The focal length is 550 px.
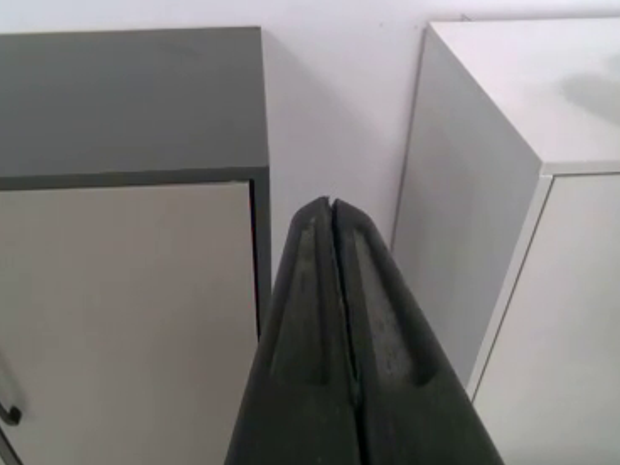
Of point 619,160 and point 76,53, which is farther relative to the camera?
point 76,53

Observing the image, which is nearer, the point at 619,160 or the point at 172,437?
the point at 619,160

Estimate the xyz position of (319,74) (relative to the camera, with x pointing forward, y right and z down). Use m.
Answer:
(0.601, 0.008, -0.168)

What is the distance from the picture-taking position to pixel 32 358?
0.423m

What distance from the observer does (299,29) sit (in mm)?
565

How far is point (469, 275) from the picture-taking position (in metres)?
0.483

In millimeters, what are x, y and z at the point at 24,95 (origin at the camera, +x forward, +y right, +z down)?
(418, -219, -105)

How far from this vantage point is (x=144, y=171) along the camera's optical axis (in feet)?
1.086

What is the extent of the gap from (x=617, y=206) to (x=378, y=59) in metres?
0.304

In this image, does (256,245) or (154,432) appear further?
(154,432)

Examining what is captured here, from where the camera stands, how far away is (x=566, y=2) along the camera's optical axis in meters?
0.580

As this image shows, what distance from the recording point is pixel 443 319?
1.818 feet

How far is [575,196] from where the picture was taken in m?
0.367

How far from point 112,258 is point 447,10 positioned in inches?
16.35

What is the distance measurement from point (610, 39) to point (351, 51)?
0.799 ft

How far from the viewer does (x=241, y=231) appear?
1.166ft

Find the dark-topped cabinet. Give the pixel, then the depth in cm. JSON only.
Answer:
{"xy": [69, 319], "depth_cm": 39.7}

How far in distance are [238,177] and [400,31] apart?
326 millimetres
